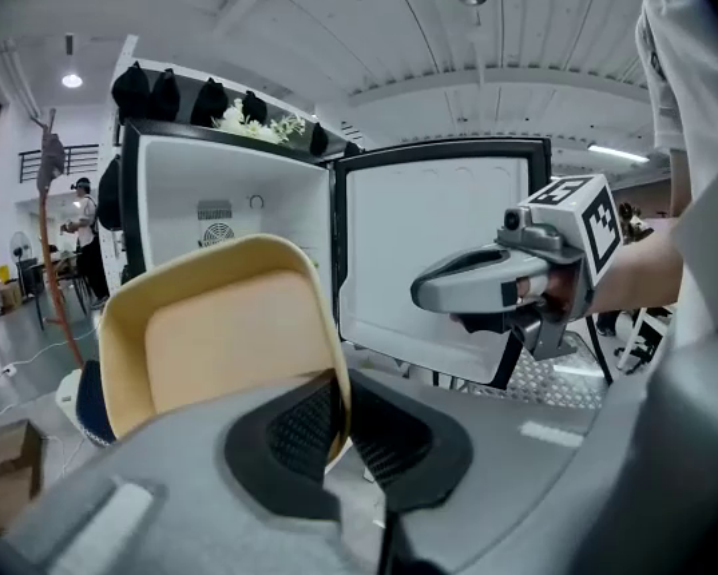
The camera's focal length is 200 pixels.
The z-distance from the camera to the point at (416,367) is 18 inches.
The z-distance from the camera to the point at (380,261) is 17 inches.
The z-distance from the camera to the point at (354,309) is 19 inches.
